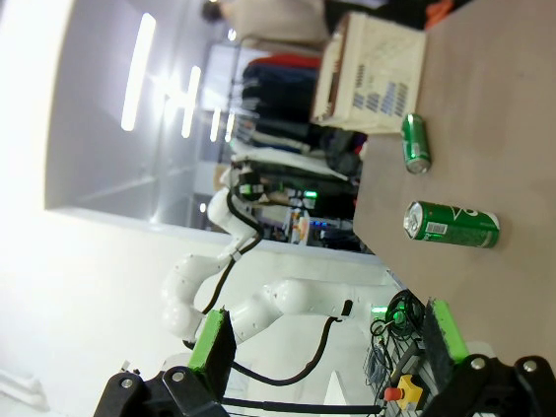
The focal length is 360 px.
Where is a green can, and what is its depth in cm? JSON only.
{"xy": [417, 158], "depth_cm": 68.0}
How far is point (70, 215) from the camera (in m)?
1.673
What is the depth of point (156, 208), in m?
3.687
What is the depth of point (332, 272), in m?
1.900
